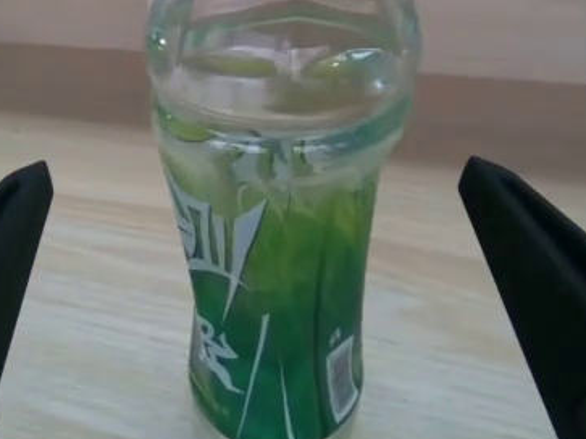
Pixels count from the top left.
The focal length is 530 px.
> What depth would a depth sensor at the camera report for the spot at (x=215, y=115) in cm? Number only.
11.6
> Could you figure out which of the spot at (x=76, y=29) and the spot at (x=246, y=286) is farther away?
spot at (x=76, y=29)
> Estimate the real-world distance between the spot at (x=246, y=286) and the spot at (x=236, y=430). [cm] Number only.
7.7
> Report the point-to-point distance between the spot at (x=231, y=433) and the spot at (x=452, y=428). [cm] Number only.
9.7
